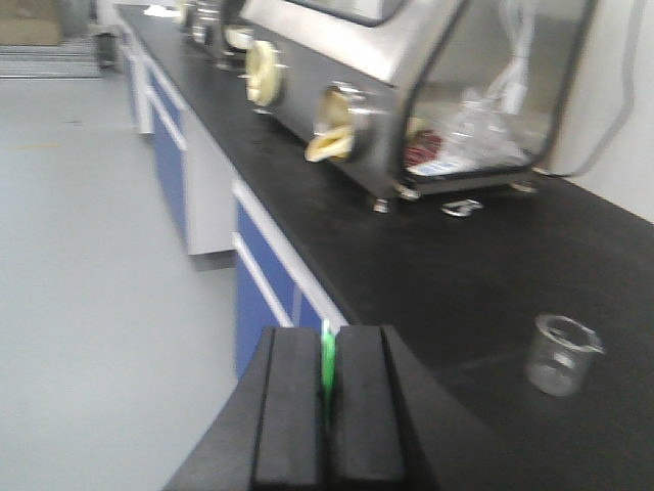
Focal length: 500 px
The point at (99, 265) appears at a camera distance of 79.2 in.
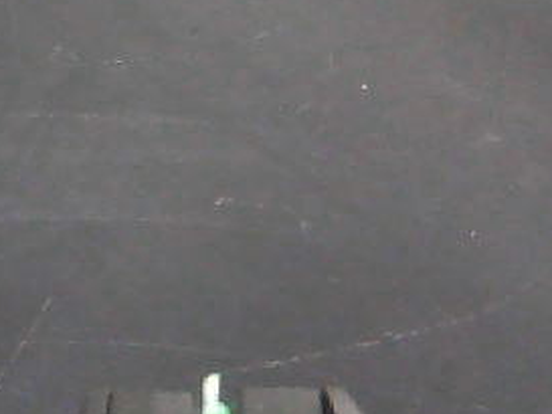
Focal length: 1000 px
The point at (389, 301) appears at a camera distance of 17.1 in.
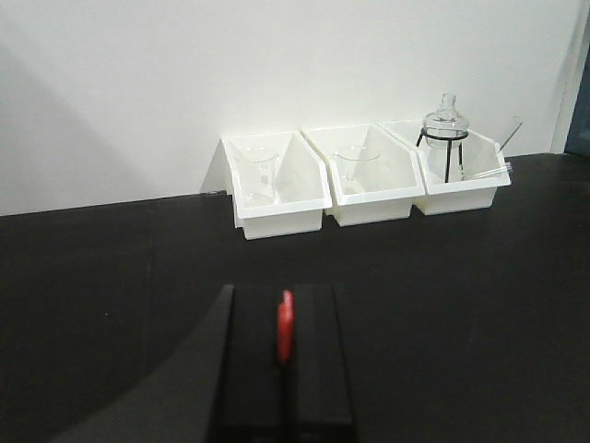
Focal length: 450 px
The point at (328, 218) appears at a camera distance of 31.5 in.
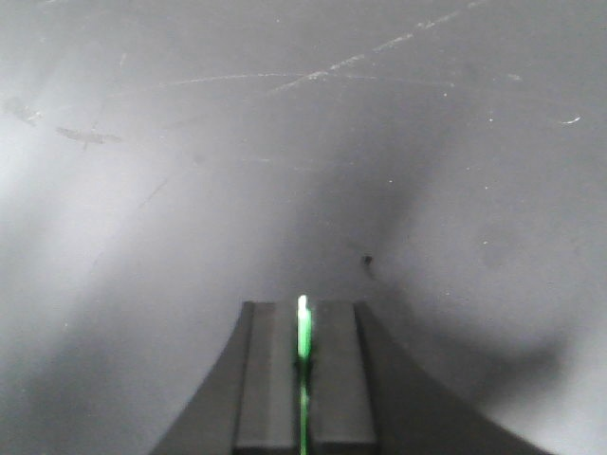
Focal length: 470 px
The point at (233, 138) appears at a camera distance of 8.5 in.
